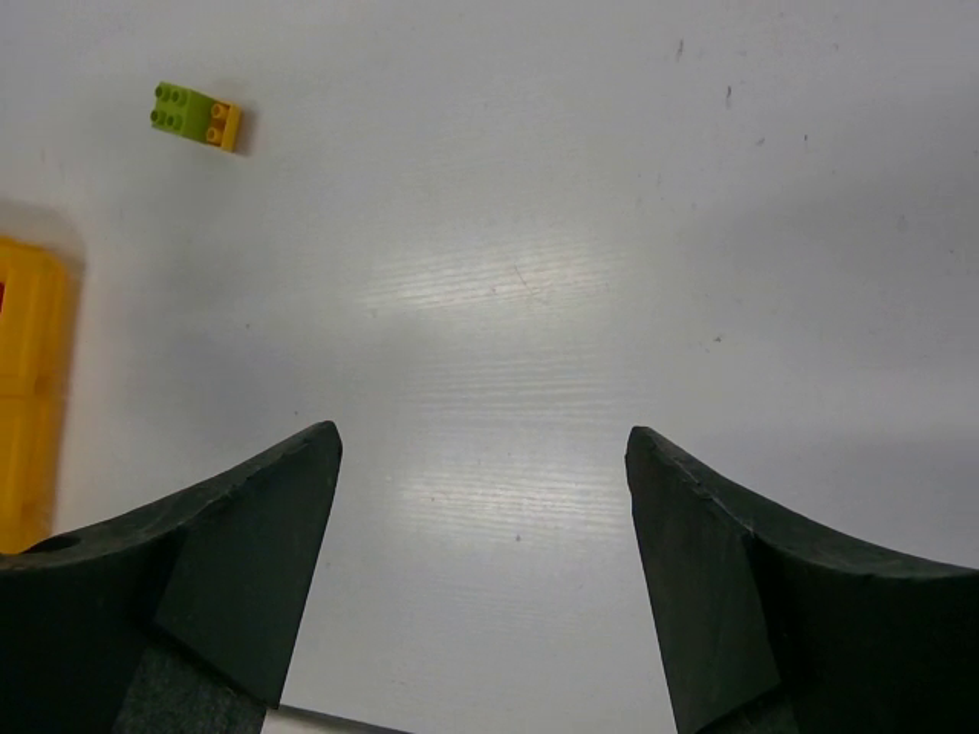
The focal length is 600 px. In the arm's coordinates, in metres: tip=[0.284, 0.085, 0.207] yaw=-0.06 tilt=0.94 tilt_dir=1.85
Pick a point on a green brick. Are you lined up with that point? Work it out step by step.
Green brick: at (181, 113)
Where the gripper would land, going straight down: (642, 394)
Gap right in the picture ≈ -0.297 m
Gap up in the picture ≈ 0.181 m
Picture right, in the arm's axes = (cos(yaw), sin(yaw)) = (cos(-0.06), sin(-0.06)) = (0.998, -0.060)
Picture up, in the arm's axes = (-sin(yaw), cos(yaw)) = (0.060, 0.998)
Move = gap right · picture right + gap up · picture up = -0.297 · (0.998, -0.060) + 0.181 · (0.060, 0.998) = (-0.286, 0.198) m
New position = tip + move = (0.284, 0.085) + (-0.286, 0.198) = (-0.002, 0.283) m
Length of the move = √((-0.286)² + 0.198²) = 0.348 m
Lined up (within 0.02 m)? 0.348 ≥ 0.02, so no
